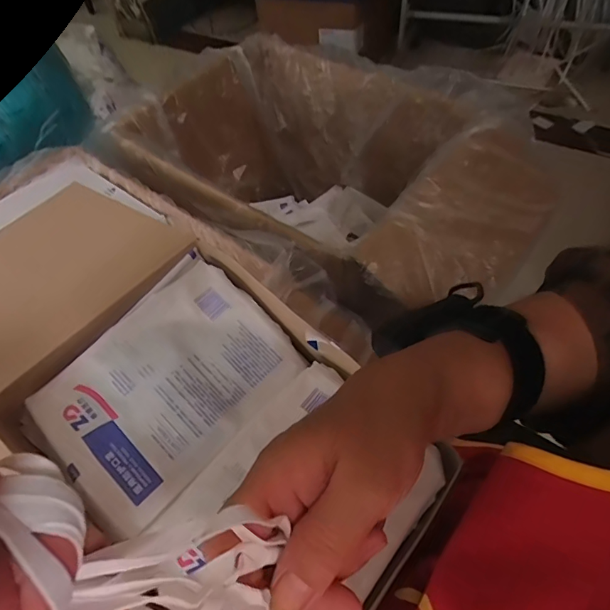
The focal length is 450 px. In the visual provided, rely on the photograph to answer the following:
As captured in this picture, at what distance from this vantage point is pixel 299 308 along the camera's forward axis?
56.4 cm

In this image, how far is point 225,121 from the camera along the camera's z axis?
1.048 meters

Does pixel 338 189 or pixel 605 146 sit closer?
pixel 338 189

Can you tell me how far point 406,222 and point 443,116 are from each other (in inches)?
12.96

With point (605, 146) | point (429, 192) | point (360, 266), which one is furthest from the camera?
point (605, 146)

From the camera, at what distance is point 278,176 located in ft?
4.204

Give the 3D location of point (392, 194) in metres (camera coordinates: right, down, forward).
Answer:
(0.211, -0.266, 1.070)

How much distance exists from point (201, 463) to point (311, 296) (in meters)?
0.307

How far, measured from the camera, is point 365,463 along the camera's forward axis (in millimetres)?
188

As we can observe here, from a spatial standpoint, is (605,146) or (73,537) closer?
(73,537)

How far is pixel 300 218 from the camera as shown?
3.914 feet

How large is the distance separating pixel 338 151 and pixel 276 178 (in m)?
0.256

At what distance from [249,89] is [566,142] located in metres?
1.483

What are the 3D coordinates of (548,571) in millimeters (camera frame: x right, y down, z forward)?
(102, 112, 187)

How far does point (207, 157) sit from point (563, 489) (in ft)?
3.228

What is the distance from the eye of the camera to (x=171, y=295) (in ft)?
1.165

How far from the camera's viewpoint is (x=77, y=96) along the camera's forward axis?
4.452 feet

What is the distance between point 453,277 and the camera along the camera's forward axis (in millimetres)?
648

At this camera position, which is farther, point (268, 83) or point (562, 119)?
point (562, 119)

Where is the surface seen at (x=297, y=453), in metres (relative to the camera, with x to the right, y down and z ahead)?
(-0.003, 0.064, 0.191)

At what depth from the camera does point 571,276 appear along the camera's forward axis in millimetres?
280

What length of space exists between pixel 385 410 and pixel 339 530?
0.180ft

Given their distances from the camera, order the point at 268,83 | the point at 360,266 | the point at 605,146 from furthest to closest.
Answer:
1. the point at 605,146
2. the point at 268,83
3. the point at 360,266
